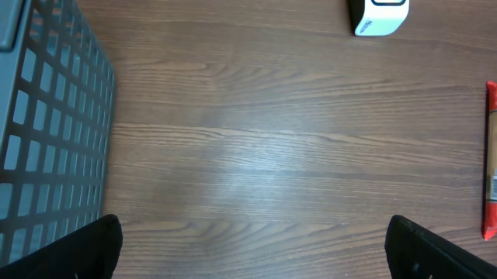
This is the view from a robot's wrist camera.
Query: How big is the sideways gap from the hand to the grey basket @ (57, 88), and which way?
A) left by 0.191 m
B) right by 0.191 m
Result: A)
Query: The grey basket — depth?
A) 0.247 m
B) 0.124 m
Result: A)
